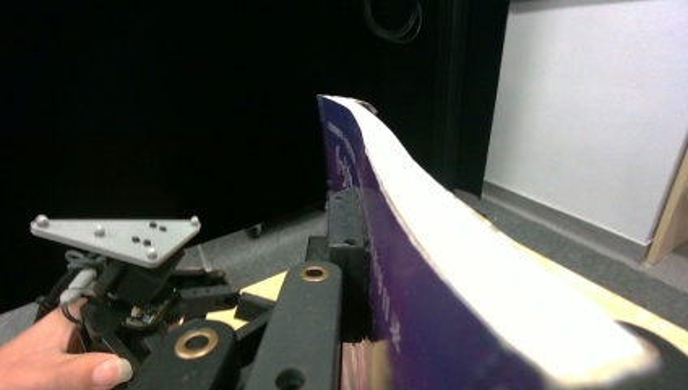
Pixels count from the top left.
viewer distance to the spot at column 323, row 212 (meters): 1.86
viewer distance to the spot at column 610, row 277 (meters): 1.27
viewer distance to the spot at column 54, row 213 (meters): 1.12
